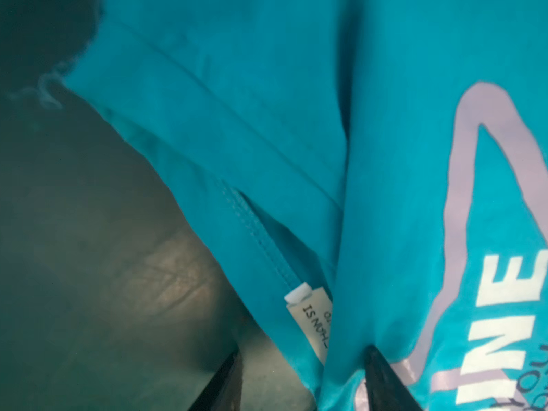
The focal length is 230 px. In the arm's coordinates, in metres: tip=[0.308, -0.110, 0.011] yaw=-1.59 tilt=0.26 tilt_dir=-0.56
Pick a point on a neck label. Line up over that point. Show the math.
Neck label: at (309, 320)
Spot straight below the gripper: (302, 347)
Offset right in the picture ≈ 0.003 m
Offset up in the picture ≈ 0.013 m
Picture right, in the arm's axes = (cos(yaw), sin(yaw)) = (cos(-1.59), sin(-1.59)) = (-0.019, -1.000)
Picture up, in the arm's axes = (-sin(yaw), cos(yaw)) = (1.000, -0.019)
Move = offset right · picture right + offset up · picture up = 0.003 · (-0.019, -1.000) + 0.013 · (1.000, -0.019) = (0.013, -0.003) m
Target = tip + move = (0.308, -0.110) + (0.013, -0.003) = (0.321, -0.113) m
Length of the move = √(0.013² + (-0.003)²) = 0.013 m
Lined up before moving (within 0.02 m)? 0.013 < 0.02, so yes
